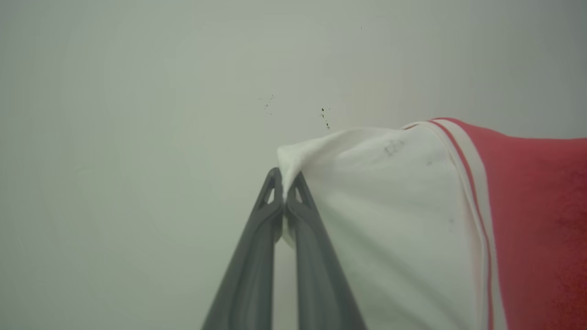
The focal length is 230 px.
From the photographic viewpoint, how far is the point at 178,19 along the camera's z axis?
12.02 inches

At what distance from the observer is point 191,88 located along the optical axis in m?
0.311

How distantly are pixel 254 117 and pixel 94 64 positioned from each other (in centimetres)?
22.6

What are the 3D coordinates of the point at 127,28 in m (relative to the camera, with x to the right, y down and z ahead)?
(-0.228, -0.177, 0.297)

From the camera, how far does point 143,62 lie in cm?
30.0

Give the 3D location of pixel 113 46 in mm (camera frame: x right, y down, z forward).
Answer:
(-246, -151, 295)

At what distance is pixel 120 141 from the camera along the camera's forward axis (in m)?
0.298

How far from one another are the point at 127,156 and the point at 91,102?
0.282 ft

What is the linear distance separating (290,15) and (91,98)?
300 mm

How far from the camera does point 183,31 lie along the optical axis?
306mm

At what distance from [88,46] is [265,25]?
0.244 meters

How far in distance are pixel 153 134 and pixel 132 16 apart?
0.544 ft

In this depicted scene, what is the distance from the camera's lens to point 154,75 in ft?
0.993

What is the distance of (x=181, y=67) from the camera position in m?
0.307

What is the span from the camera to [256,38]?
0.322 metres

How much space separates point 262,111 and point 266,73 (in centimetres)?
5.6

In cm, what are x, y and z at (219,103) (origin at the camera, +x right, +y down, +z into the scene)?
(-10.5, -7.6, 32.0)

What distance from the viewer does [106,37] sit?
0.962ft
